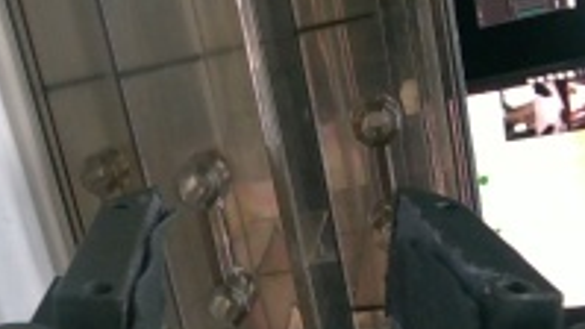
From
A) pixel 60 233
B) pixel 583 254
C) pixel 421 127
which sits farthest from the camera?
pixel 583 254

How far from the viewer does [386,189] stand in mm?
141

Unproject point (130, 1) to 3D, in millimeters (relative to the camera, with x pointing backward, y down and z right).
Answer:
(-144, -37, -37)

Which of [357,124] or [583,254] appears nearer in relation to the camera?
[357,124]

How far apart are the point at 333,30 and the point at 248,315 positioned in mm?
72

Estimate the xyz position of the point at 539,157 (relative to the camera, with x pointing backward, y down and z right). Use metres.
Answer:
(-1.903, -0.018, 0.694)

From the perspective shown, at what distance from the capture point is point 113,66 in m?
0.151

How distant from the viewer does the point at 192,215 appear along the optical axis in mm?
151

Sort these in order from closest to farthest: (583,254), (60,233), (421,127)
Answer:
(421,127) < (60,233) < (583,254)

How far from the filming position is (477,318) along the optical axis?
0.074 meters

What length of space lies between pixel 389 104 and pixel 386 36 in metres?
0.014

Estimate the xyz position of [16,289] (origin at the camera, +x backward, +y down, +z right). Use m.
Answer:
(-0.141, 0.029, -0.064)

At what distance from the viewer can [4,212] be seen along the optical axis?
0.465 feet

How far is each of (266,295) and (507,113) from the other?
5.986 ft

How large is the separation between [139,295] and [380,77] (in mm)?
77

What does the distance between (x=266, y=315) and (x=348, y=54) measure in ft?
0.217

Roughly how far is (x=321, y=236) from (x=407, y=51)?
0.044m

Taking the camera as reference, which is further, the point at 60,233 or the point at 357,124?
the point at 60,233

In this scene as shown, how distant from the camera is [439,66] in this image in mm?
139

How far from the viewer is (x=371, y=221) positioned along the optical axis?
0.143 meters

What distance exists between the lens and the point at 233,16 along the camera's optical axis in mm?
138

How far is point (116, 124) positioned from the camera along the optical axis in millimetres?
156
